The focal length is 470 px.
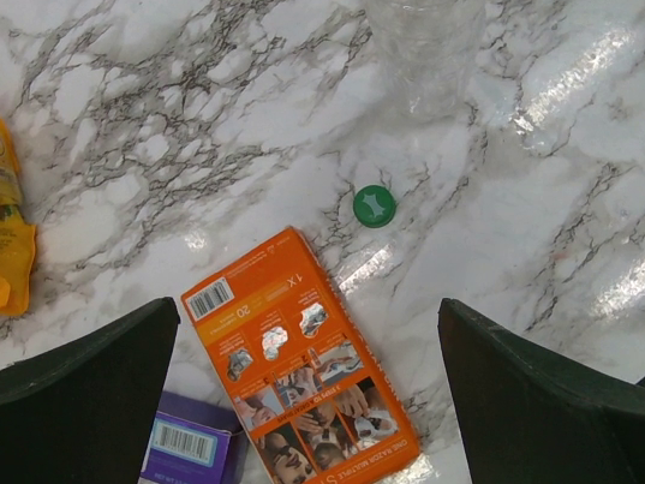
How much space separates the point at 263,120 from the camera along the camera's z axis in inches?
14.66

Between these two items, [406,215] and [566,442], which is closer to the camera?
[566,442]

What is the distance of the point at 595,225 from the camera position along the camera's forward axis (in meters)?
0.312

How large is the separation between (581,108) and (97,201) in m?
0.381

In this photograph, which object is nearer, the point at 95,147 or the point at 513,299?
the point at 513,299

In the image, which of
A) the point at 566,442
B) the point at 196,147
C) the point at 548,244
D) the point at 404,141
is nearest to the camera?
the point at 566,442

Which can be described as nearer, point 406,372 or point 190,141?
point 406,372

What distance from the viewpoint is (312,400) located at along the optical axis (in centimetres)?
31.6

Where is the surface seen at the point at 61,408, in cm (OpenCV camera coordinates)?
(-4.9, 3.1, 8.6)

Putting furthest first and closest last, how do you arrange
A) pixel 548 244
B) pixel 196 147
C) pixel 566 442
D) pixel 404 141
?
pixel 196 147 → pixel 404 141 → pixel 548 244 → pixel 566 442

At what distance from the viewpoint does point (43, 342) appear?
396 millimetres

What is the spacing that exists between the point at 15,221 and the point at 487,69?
0.396 m

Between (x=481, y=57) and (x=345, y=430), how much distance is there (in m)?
0.279

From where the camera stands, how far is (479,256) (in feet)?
1.069

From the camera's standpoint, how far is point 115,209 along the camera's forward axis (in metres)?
0.394

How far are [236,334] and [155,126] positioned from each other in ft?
0.622

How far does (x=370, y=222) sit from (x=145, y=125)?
0.210 m

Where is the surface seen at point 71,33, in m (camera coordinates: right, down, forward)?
(-0.226, -0.188, 0.423)

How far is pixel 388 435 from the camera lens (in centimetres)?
30.3

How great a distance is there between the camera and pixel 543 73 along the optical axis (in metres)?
0.329

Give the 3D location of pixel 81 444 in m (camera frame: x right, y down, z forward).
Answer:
(-0.048, 0.041, 0.093)

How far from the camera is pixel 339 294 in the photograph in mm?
344

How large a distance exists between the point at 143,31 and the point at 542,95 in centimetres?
32.8
